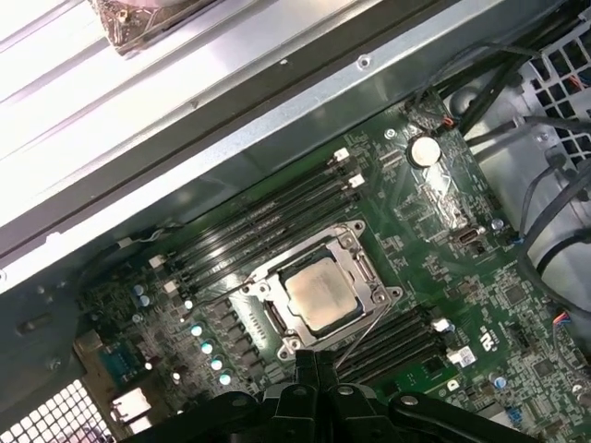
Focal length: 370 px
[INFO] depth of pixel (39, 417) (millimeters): 199
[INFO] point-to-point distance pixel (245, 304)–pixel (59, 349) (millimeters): 117
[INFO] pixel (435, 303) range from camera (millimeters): 265
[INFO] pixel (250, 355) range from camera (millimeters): 264
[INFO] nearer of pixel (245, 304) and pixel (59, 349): pixel (59, 349)
